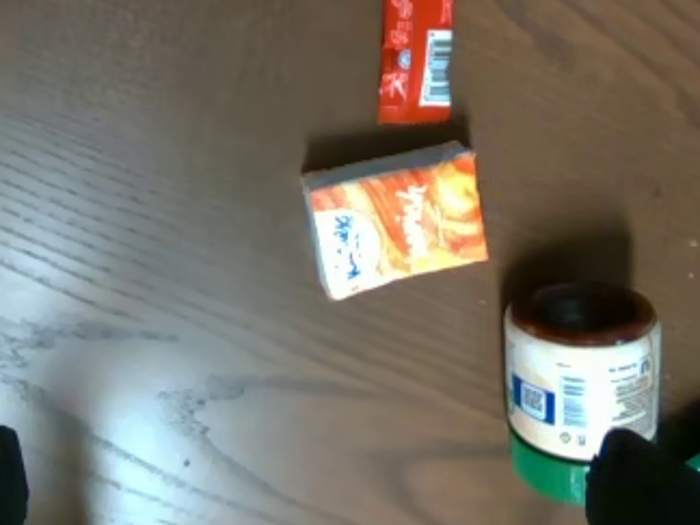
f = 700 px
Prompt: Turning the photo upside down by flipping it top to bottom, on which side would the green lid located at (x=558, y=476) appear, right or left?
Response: right

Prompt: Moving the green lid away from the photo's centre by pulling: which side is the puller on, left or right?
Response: right

